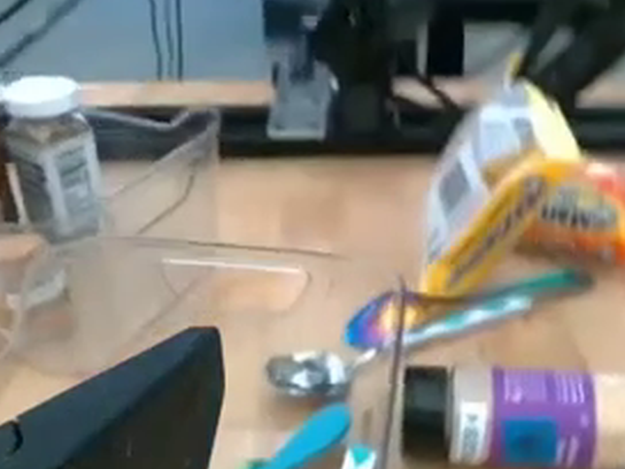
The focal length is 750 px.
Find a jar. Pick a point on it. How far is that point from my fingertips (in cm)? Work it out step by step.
Where the fingertips would meet: at (465, 347), depth ≈ 11.0 cm
Jar: at (47, 136), depth ≈ 48.3 cm
Ahead = object depth - fingertip depth = 48.3 - 11.0 = 37.3 cm
Right of the fingertips ≈ -23.8 cm
Down from the fingertips ≈ -7.1 cm
Straight-line distance = √(ahead² + right² + down²) = √(37.3² + (-23.8)² + (-7.1)²) = 44.8 cm
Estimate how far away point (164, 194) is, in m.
0.556
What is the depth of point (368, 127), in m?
0.644
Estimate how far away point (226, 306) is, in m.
0.474
